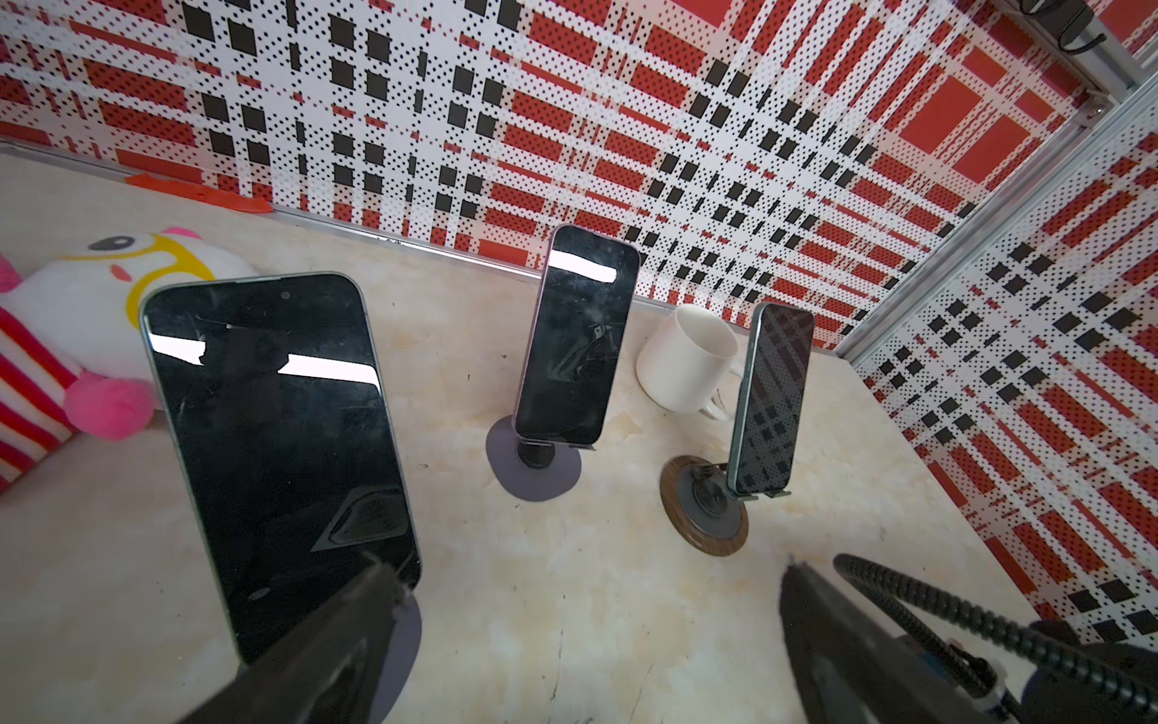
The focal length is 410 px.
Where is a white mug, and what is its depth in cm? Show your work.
Pixel: (683, 364)
Opposite edges: (675, 411), (707, 310)
Apparent size = sqrt((707 - 675)^2 + (411 - 310)^2) = 106 px
True size: about 11.5 cm
Depth = focal length * true size / apparent size = 410 * 11.5 / 106 = 44.5 cm
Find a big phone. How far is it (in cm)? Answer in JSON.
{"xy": [275, 452], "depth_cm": 16.5}
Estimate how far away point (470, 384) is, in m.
0.38
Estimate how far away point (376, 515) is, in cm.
18.8
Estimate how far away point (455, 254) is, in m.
0.54
